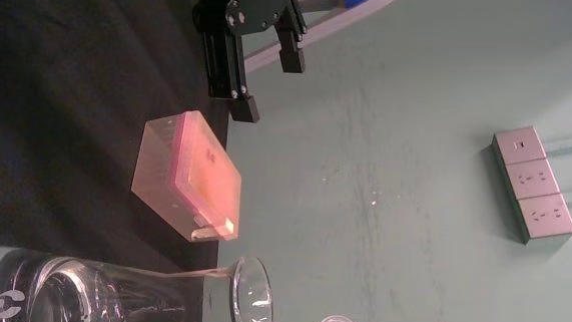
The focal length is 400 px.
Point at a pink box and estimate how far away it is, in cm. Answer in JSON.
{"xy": [185, 178], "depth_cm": 33.7}
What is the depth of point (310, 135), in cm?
100.3
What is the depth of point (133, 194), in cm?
34.4
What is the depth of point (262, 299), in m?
0.19
